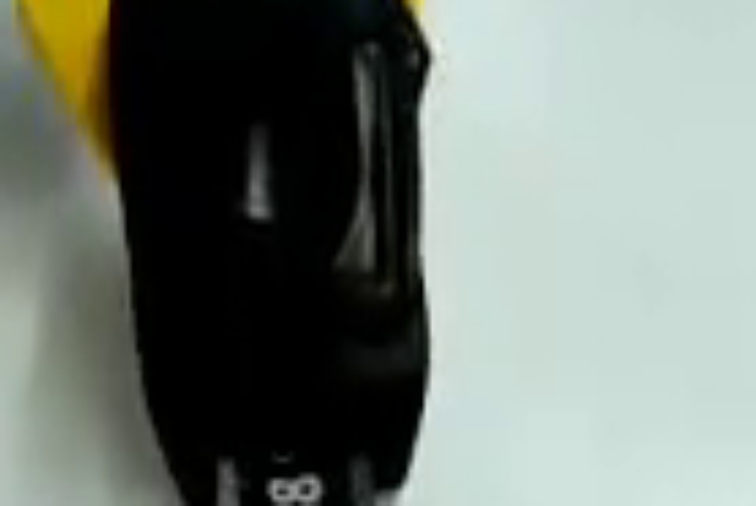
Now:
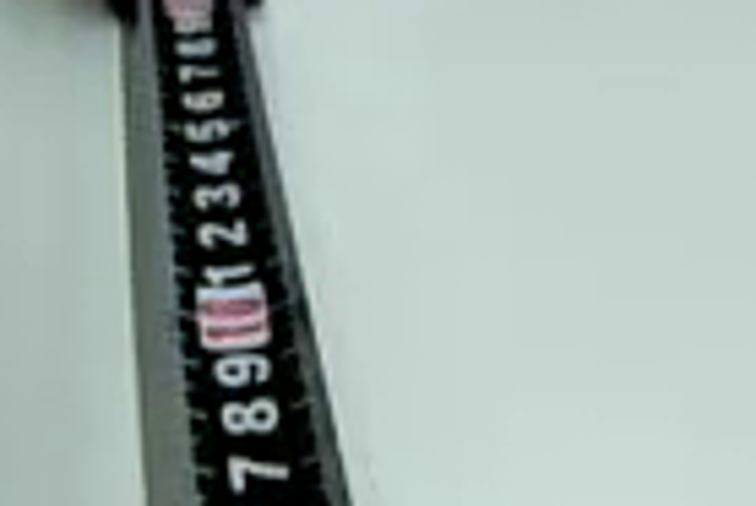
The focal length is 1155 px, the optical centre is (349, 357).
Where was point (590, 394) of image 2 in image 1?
out of view
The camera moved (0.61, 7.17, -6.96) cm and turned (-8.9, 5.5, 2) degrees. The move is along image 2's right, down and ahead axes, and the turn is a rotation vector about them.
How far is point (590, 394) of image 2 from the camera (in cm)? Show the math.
Same point in image 1: out of view, so can't triangulate
Estimated depth: about 18.5 cm
